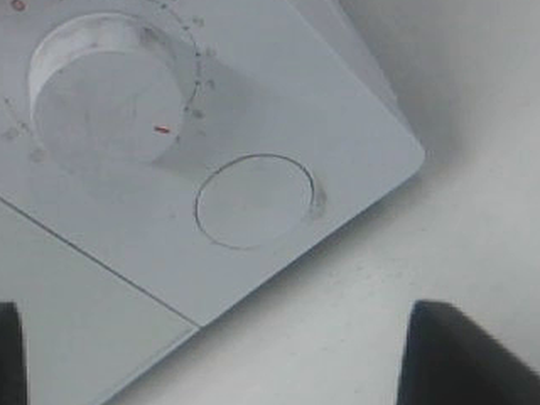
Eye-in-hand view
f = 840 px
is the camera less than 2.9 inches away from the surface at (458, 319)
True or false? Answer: False
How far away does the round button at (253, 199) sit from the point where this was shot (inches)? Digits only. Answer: 9.6
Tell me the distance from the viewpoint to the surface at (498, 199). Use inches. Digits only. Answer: 9.9
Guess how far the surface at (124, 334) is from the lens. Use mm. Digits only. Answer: 269
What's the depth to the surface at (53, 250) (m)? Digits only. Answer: 0.240
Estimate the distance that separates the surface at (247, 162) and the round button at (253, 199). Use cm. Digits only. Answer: 1.4
